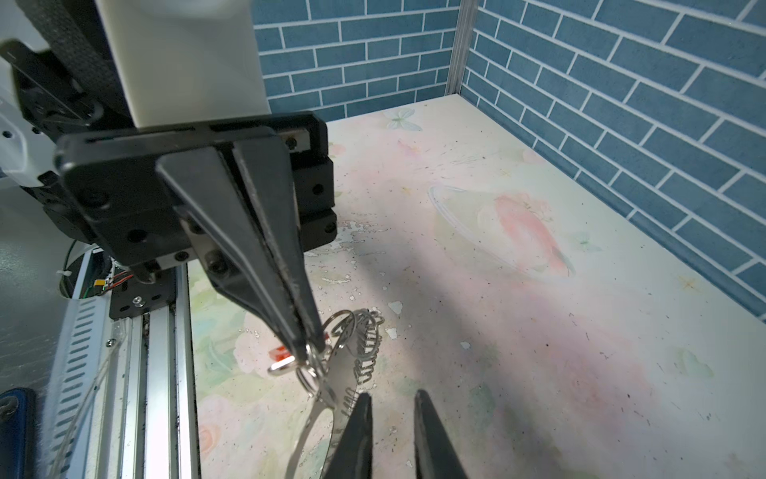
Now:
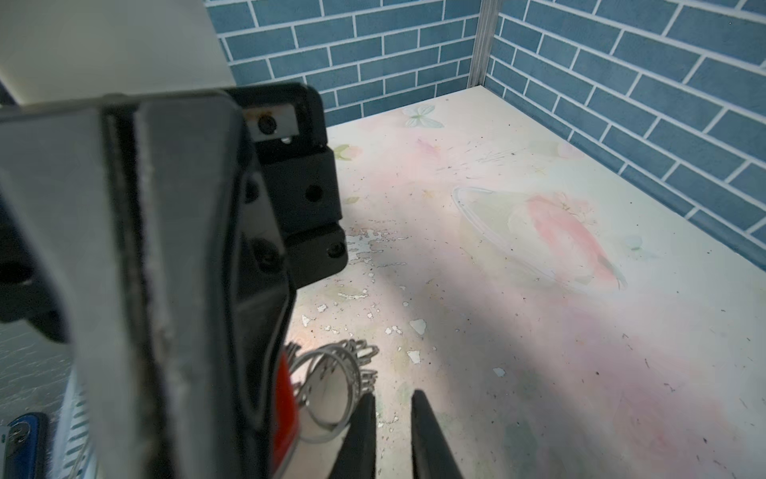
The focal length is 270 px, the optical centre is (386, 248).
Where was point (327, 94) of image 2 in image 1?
[312, 94]
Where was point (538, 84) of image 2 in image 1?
[508, 96]
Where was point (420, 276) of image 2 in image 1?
[398, 264]
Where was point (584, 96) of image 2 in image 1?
[546, 109]
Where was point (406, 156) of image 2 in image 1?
[387, 156]
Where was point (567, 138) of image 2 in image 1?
[532, 145]
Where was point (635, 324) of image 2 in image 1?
[580, 305]
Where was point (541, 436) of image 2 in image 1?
[499, 396]
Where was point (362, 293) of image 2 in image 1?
[344, 278]
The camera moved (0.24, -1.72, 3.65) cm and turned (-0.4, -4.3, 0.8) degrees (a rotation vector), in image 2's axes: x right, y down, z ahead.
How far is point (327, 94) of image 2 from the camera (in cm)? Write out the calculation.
In image 1: (312, 94)
Lens distortion: small, but non-square pixels can throw off triangulation
Estimated depth ≈ 63.0 cm
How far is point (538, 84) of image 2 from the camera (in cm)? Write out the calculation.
In image 1: (508, 96)
Lens distortion: small, but non-square pixels can throw off triangulation
Estimated depth ≈ 61.4 cm
